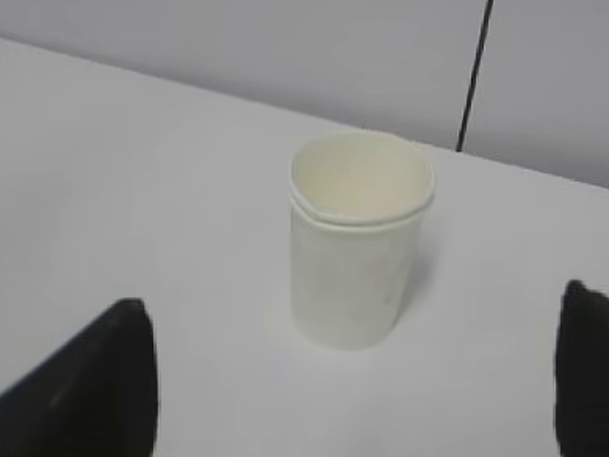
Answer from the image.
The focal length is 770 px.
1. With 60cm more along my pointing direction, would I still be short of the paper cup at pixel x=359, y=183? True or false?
False
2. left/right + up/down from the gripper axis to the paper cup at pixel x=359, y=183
0.5cm to the right, 9.0cm down
